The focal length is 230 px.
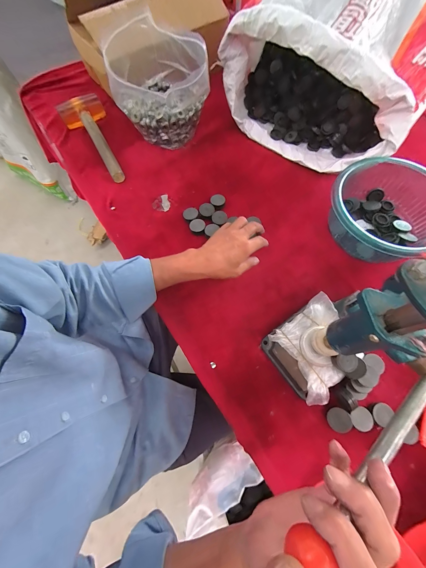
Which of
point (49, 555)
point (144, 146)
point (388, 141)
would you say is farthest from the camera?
point (144, 146)

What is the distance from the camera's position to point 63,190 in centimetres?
143.3

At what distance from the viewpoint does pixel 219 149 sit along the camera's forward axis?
566 millimetres

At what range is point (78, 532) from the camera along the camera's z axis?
0.242m

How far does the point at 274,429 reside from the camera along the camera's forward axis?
347mm

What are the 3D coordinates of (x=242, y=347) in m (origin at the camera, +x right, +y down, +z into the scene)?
(0.051, 0.112, 0.395)

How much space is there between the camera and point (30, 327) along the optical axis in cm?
23.1

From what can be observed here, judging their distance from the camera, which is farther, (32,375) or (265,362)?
(265,362)

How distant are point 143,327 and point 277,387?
32.0 cm

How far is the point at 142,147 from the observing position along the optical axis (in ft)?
1.924

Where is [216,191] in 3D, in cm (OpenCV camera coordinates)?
(0.8, -21.1, 51.5)

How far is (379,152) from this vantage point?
467 mm

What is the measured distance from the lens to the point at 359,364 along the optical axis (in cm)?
32.9

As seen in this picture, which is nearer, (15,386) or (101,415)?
(15,386)

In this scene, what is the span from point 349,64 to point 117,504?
3.062 feet

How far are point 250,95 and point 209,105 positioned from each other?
0.545 feet

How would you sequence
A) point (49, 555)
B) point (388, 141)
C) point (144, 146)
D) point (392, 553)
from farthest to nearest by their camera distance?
point (144, 146) > point (388, 141) > point (49, 555) > point (392, 553)

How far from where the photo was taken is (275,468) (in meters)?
0.326

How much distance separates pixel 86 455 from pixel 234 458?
0.384 m

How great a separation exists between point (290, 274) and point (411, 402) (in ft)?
0.915

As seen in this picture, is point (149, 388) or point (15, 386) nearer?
point (15, 386)

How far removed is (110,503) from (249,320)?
16.62 inches

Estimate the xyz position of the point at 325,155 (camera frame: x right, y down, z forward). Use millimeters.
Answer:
(283, -323, 566)
